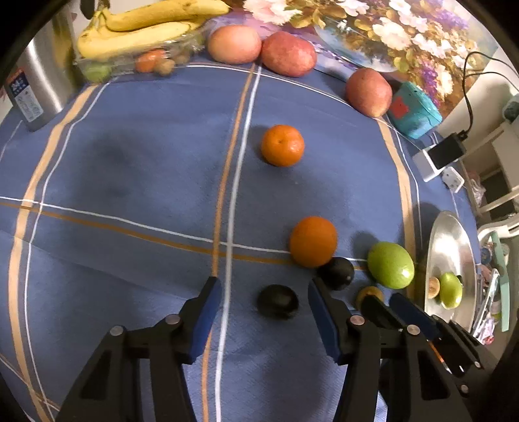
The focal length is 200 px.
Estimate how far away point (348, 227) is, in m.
0.168
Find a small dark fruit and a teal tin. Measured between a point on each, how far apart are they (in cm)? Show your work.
Small dark fruit: pixel (278, 302), depth ≈ 11.7 cm
Teal tin: pixel (413, 113), depth ≈ 21.8 cm
Gap in the image plane ≈ 34.0 cm
Depth gap = 21.8 - 11.7 = 10.1 cm
Total distance = sqrt(gap in the image plane^2 + depth gap^2) = sqrt(34.0^2 + 10.1^2) = 35.5 cm
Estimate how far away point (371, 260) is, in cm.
15.3
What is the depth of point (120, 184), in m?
0.128
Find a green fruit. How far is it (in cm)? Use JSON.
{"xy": [390, 263], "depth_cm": 14.0}
